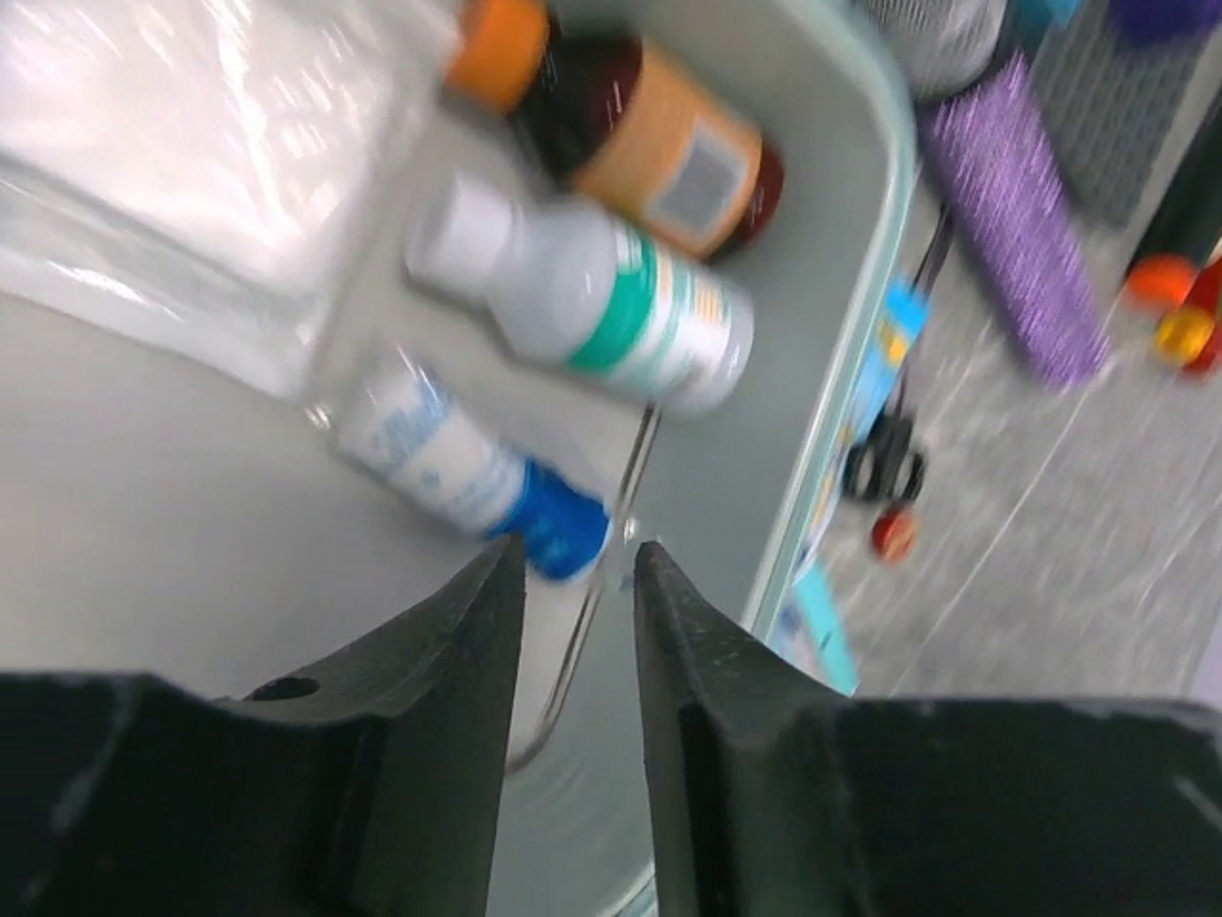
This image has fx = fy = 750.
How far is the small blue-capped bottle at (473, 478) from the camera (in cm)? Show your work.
Real size: about 2.9 cm
Opposite edges: (442, 521), (501, 441)
Size in pixels = sqrt((501 - 442)^2 + (521 - 441)^2) = 99 px
Distance = focal length * real size / size in pixels = 750 * 2.9 / 99 = 22.0 cm
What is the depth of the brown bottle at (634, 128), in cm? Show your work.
Real size: about 9.9 cm
Opposite edges: (465, 31), (774, 210)
Size in pixels = sqrt((774 - 465)^2 + (210 - 31)^2) = 357 px
Distance = focal length * real size / size in pixels = 750 * 9.9 / 357 = 20.8 cm
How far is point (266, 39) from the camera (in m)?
0.169
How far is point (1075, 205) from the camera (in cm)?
39.4
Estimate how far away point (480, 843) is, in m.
0.099
